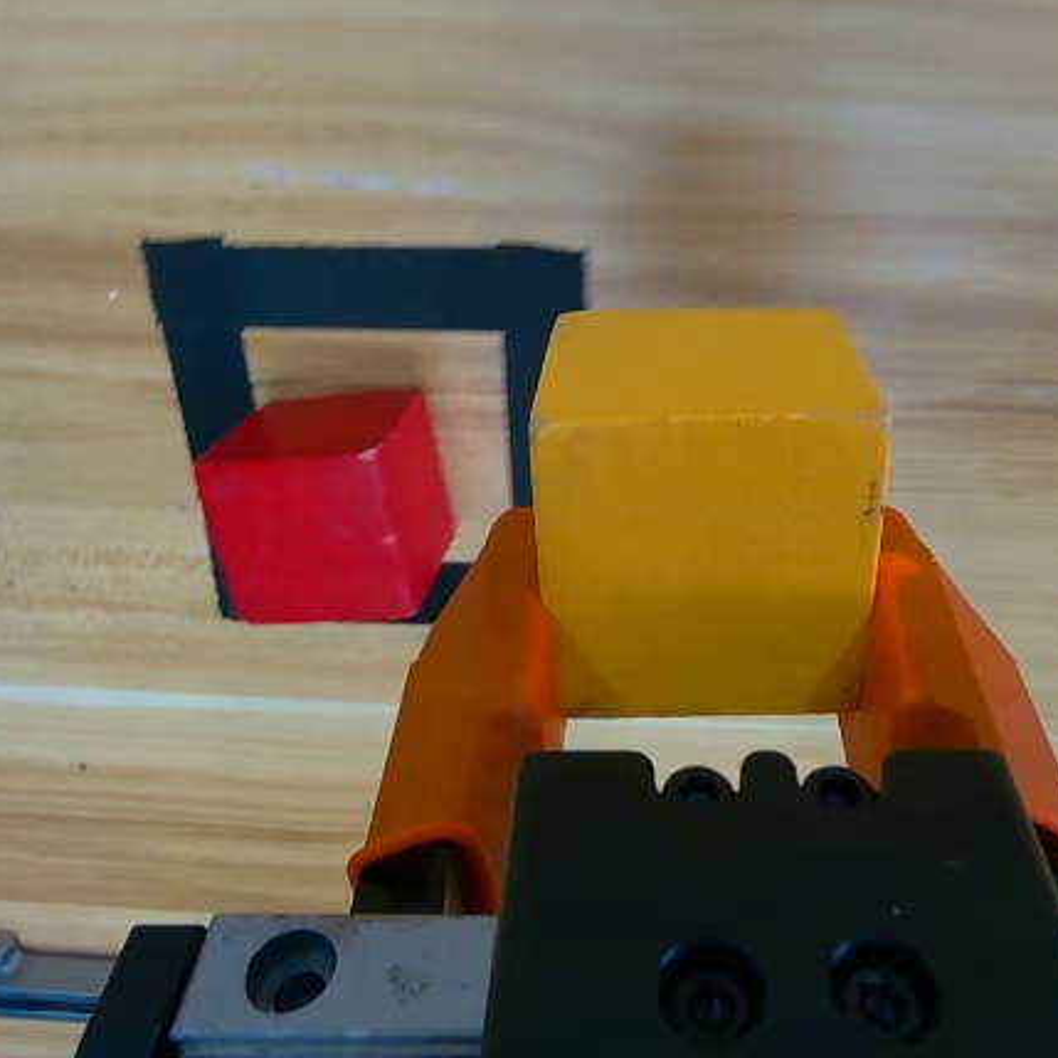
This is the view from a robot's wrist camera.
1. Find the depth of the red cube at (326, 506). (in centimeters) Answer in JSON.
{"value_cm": 20.0}
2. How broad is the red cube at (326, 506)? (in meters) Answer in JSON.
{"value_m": 0.054}
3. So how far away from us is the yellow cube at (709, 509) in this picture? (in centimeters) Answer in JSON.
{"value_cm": 11.0}
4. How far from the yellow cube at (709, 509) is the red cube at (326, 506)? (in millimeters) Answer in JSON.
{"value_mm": 117}
